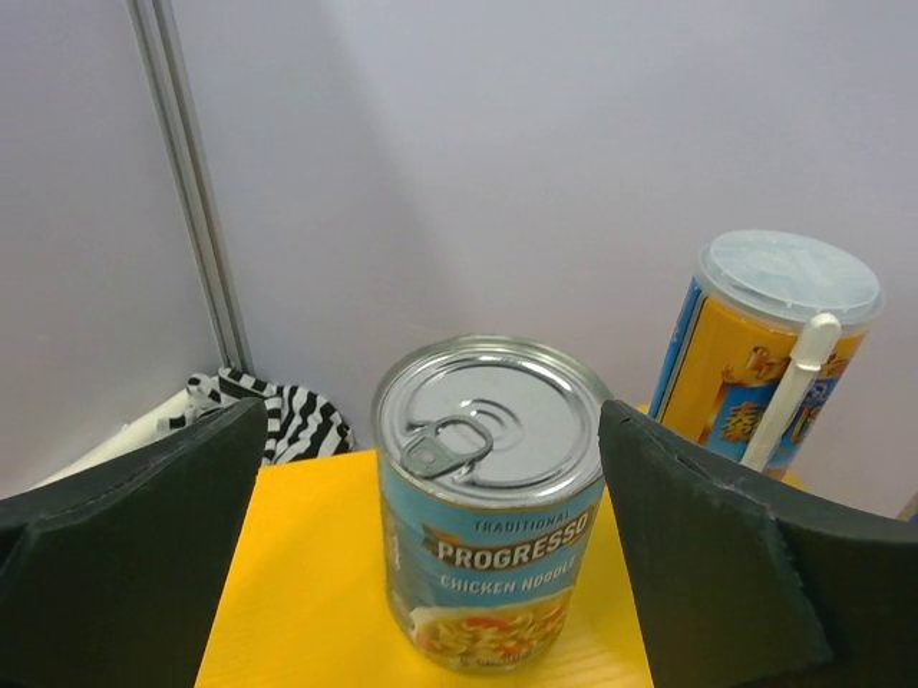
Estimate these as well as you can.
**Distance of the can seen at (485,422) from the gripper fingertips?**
1.9 inches.

